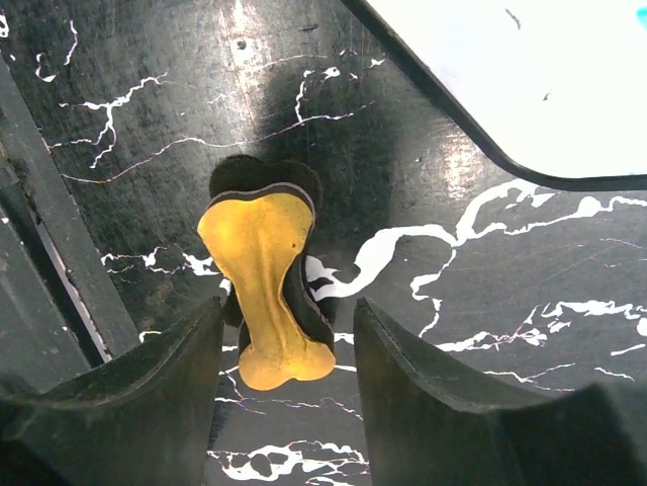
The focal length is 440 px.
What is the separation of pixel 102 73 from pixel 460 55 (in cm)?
11.1

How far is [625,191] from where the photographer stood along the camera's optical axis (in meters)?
0.144

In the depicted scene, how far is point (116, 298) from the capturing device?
0.179m

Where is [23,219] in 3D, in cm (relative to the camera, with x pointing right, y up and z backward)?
(-12.1, 1.0, -16.7)

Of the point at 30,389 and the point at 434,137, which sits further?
the point at 30,389

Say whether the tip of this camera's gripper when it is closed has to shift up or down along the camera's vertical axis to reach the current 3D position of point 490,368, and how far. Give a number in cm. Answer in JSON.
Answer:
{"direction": "down", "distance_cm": 3.1}

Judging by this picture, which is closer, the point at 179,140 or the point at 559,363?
the point at 179,140

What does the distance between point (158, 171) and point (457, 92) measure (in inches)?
3.98

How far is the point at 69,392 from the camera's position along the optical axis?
2.54 inches

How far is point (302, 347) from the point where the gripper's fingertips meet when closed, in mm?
20

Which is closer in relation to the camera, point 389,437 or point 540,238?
point 389,437

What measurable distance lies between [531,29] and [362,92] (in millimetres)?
49

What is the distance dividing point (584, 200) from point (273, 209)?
100 millimetres

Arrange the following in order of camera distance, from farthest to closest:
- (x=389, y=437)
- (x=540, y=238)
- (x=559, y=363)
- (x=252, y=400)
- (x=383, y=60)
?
(x=252, y=400) → (x=559, y=363) → (x=540, y=238) → (x=383, y=60) → (x=389, y=437)

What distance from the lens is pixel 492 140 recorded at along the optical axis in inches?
5.49

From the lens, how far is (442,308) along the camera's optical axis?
16.9 cm

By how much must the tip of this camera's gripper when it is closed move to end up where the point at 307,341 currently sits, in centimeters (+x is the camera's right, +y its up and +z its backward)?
(1.3, -1.5, -0.2)

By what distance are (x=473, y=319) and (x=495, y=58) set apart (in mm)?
92

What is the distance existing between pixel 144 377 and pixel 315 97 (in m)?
0.096

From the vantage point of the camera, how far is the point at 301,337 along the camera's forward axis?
5.89 inches

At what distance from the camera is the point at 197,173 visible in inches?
5.90

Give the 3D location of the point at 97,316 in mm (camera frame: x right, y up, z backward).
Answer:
(-100, -32, -186)

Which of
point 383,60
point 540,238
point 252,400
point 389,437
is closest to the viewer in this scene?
point 389,437

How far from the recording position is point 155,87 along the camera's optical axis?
0.138m

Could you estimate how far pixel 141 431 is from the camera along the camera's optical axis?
0.071 meters

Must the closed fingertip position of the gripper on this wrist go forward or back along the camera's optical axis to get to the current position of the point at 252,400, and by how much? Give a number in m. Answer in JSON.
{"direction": "forward", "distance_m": 0.050}

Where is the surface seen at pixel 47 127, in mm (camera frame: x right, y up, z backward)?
(-96, 40, -145)
